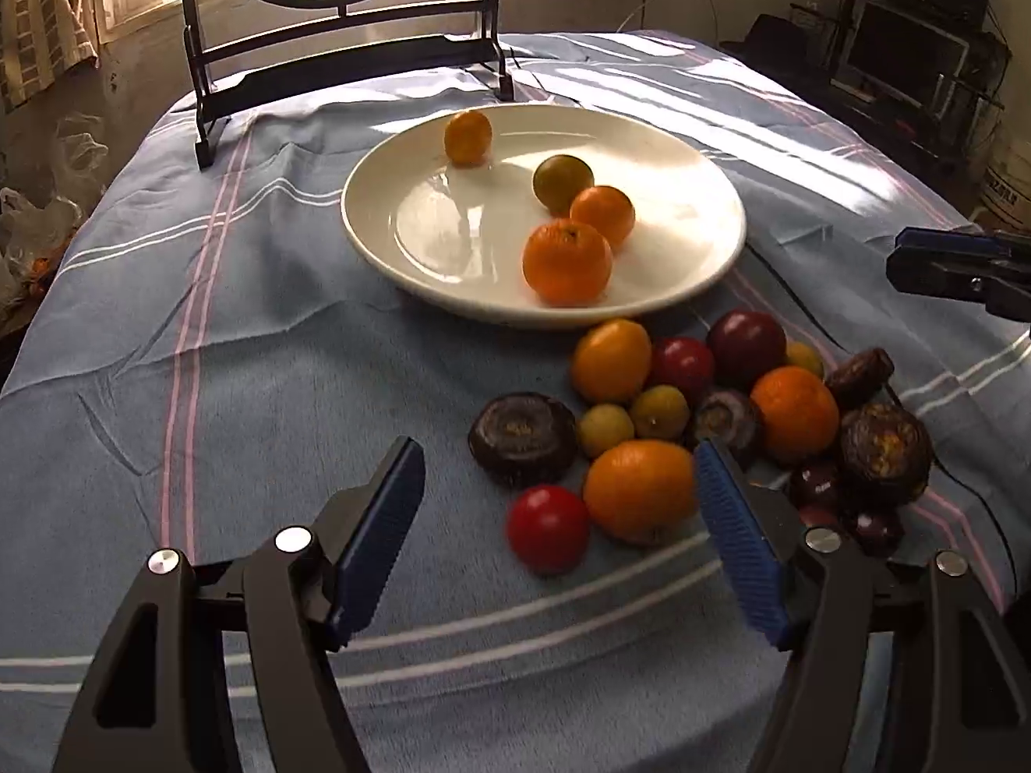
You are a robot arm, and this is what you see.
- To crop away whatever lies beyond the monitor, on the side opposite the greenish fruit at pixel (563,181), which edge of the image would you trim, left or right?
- right
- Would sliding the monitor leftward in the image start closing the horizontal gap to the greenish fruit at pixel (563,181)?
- yes
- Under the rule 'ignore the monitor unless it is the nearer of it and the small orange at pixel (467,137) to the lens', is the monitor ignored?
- yes
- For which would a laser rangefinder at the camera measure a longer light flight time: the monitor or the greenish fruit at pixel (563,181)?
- the monitor
